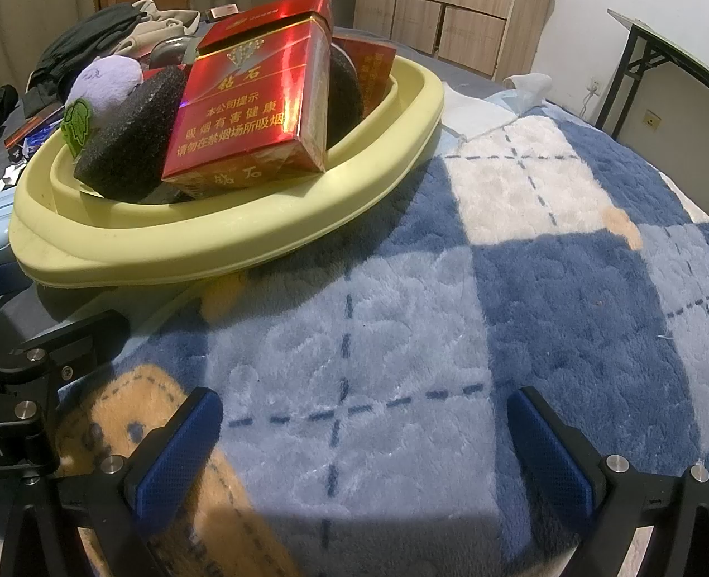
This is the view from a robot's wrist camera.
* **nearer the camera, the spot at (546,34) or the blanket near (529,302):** the blanket near (529,302)
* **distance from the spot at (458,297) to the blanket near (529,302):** 1.6 in
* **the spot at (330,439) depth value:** 5.1 in
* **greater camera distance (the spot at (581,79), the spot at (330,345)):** the spot at (581,79)
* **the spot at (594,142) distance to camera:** 10.9 in
